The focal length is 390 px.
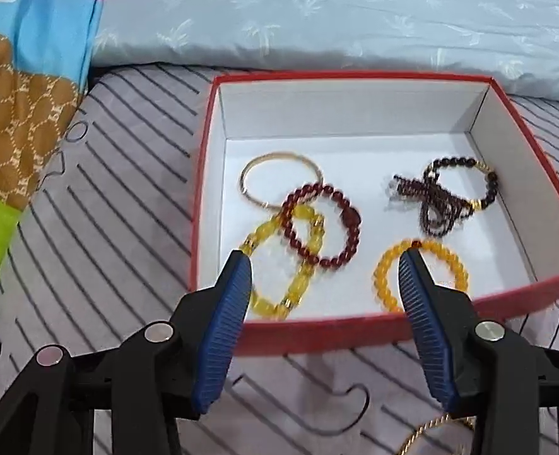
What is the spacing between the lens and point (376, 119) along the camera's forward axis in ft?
0.99

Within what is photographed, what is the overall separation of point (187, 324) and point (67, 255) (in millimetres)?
204

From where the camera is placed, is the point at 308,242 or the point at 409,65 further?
the point at 409,65

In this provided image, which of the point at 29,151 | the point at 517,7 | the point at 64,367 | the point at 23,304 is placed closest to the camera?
the point at 64,367

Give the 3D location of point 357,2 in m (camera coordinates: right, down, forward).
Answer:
(0.087, -0.258, 0.387)

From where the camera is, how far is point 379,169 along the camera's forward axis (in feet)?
0.97

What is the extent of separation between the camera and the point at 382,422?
0.648ft

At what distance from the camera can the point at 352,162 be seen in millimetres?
300

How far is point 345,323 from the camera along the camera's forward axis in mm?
169

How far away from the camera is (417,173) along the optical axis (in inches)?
11.57

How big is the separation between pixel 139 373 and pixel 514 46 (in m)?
0.47

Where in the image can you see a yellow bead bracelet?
(282, 271)

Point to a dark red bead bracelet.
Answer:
(322, 228)

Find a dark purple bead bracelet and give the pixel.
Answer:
(448,193)

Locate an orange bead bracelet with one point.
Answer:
(387, 266)

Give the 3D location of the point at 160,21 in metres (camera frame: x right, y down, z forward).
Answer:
(-0.132, -0.210, 0.356)

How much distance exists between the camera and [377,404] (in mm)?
204

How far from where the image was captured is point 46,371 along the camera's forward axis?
0.07 meters

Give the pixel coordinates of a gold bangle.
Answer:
[279, 160]

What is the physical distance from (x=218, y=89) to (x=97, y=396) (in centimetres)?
23.5

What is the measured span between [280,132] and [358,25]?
0.522 ft

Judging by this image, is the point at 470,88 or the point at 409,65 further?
the point at 409,65
